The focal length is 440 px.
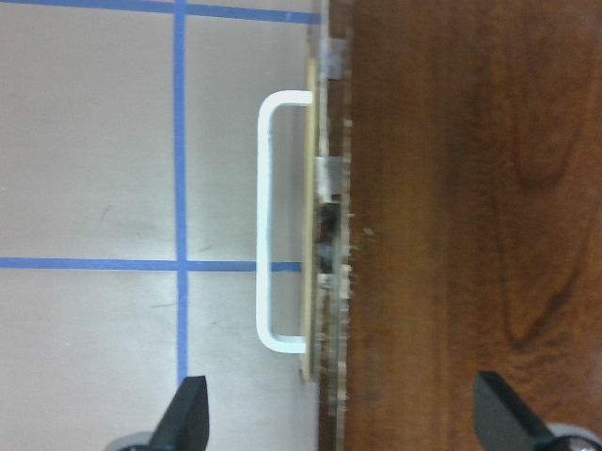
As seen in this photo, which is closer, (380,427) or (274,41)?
(380,427)

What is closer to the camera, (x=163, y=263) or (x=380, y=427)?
(x=380, y=427)

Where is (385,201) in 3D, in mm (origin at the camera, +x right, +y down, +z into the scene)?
(42, -13, 225)

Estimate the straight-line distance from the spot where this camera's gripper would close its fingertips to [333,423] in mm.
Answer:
96

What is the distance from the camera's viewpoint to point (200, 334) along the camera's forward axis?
0.437 metres

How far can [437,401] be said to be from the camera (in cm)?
24.2

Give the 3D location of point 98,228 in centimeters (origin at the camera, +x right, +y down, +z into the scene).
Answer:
(-19.5, 0.1, 41.4)

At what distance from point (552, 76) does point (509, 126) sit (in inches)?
1.37

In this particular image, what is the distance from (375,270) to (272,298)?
228 millimetres

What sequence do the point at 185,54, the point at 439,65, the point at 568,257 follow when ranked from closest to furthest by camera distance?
the point at 439,65
the point at 568,257
the point at 185,54

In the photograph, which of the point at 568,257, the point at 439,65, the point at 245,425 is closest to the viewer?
the point at 439,65

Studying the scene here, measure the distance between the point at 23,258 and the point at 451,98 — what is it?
1.311 ft

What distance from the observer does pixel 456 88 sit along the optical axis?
22.3 cm

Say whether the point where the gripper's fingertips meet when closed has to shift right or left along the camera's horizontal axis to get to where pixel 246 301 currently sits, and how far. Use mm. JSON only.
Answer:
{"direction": "left", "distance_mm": 69}

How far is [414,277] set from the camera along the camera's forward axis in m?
0.232

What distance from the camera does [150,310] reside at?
1.407 ft

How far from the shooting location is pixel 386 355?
0.235 meters

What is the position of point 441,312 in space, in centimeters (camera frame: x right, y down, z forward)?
(7.5, 4.6, 23.6)

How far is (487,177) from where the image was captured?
0.231 metres

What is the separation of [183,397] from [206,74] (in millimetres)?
344

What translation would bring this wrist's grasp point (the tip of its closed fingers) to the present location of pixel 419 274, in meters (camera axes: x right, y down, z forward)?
(0.049, -0.032, 0.072)

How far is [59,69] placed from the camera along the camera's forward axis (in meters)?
0.394

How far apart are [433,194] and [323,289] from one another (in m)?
0.079

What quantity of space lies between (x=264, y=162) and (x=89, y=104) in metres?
0.204

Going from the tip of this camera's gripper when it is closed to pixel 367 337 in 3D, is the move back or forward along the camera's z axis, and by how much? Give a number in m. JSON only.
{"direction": "forward", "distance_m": 0.072}

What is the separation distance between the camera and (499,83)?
0.225m
